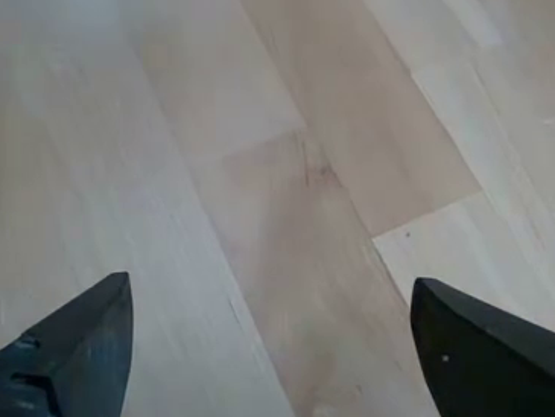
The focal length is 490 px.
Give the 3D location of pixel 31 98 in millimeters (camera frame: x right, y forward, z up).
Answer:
(-89, 174, 40)

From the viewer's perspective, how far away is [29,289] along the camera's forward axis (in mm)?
149

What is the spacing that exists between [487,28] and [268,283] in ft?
0.47

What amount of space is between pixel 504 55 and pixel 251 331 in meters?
0.15

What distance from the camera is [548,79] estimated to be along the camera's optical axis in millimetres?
206

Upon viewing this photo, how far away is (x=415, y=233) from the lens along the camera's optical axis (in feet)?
0.57

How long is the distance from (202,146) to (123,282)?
0.09 metres

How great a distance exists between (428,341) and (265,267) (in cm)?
7.2

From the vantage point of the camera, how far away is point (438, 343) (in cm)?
9.3

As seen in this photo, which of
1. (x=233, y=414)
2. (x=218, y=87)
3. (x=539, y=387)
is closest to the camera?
(x=539, y=387)

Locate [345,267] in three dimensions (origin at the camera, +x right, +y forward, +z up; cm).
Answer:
(2.2, 16.6, -1.9)

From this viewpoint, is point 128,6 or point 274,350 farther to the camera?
point 128,6

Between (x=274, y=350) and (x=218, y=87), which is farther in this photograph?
(x=218, y=87)

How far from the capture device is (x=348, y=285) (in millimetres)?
164

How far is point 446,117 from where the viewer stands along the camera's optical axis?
193 millimetres

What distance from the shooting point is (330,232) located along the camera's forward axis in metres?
0.17

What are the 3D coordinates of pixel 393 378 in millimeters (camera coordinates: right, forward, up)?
(35, 154, -52)

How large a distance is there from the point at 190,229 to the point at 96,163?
0.133 ft

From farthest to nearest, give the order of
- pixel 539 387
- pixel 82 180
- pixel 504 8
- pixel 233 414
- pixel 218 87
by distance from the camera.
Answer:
1. pixel 504 8
2. pixel 218 87
3. pixel 82 180
4. pixel 233 414
5. pixel 539 387

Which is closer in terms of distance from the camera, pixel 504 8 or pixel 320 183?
pixel 320 183

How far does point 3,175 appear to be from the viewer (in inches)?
6.37

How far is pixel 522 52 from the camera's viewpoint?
0.21 m
